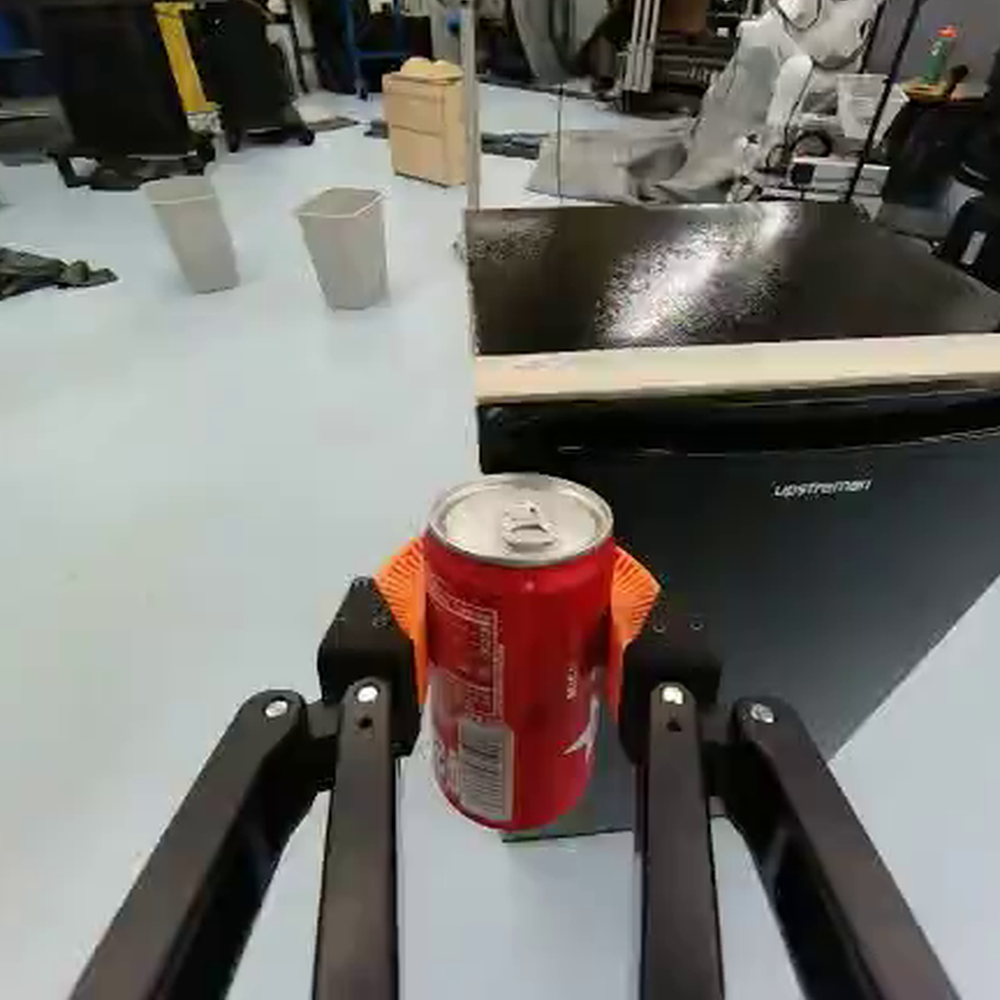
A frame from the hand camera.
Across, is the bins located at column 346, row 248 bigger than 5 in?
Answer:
Yep
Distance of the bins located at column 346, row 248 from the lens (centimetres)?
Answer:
Maybe 201.7 cm.
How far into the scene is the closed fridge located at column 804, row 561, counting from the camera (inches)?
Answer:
Around 17.5 in.
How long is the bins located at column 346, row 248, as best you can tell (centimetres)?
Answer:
43.7 cm.
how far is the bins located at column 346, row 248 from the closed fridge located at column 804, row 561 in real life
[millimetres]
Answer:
I get 2000 mm.
